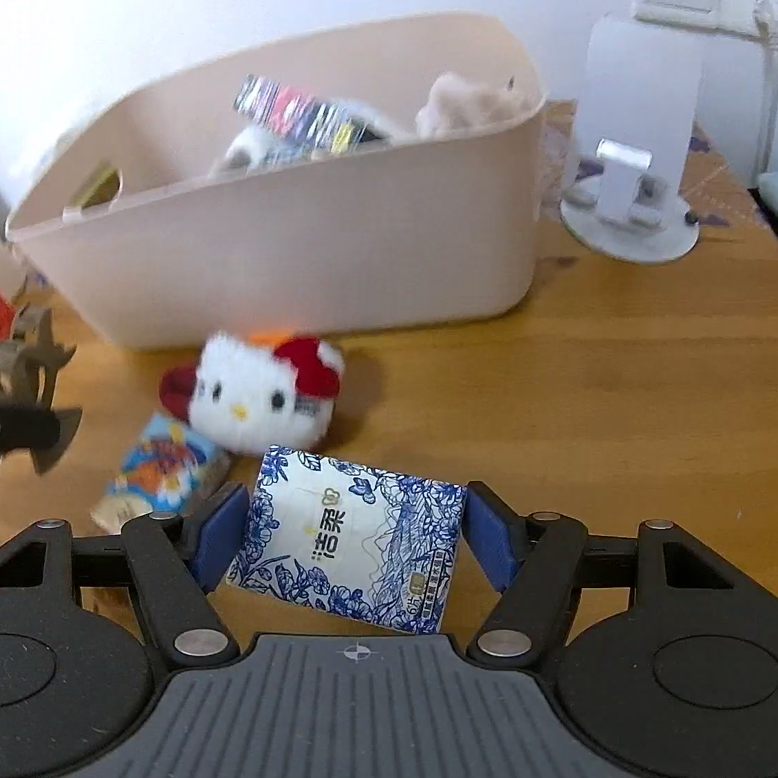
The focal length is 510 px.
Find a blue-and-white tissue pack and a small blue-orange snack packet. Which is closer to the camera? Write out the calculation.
Blue-and-white tissue pack: pixel (353, 538), depth ≈ 11.4 cm
Small blue-orange snack packet: pixel (167, 470), depth ≈ 18.0 cm
Depths: 11.4 < 18.0
Closer: blue-and-white tissue pack
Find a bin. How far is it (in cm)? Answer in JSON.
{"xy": [291, 256], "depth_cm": 18.3}
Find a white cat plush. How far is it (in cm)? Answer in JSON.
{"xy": [256, 397], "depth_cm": 17.3}
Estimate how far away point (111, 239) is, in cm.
17.2
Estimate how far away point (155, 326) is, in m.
0.221
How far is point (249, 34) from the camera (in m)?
0.336
